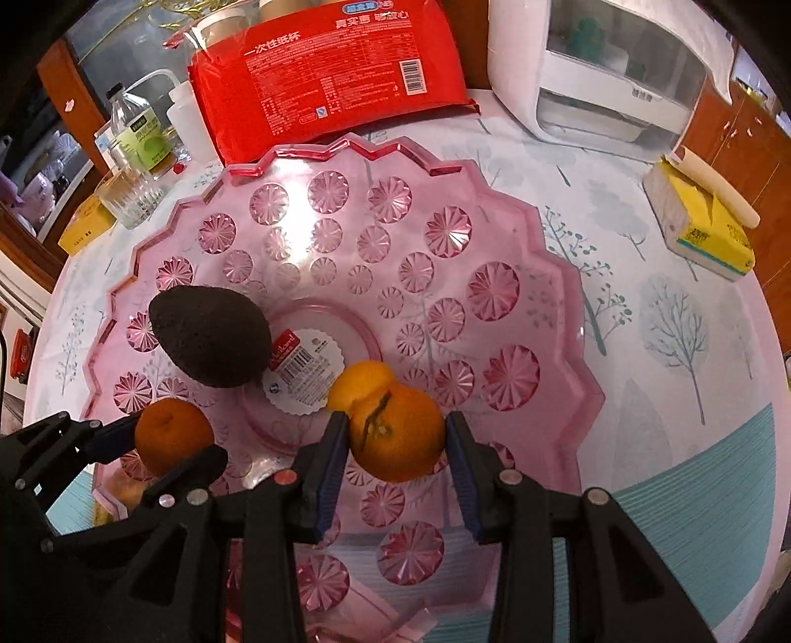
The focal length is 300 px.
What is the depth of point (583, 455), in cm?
14.2
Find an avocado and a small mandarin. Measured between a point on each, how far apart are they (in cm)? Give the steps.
Avocado: at (210, 341), depth ≈ 12.9 cm
Small mandarin: at (360, 383), depth ≈ 13.5 cm
Difference in the image plane ≈ 7.8 cm
Depth difference = 13.5 - 12.9 = 0.6 cm
Straight-line distance = √(difference in the image plane² + depth difference²) = √(7.8² + 0.6²) = 7.8 cm
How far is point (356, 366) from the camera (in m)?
0.144
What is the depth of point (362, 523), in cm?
11.7
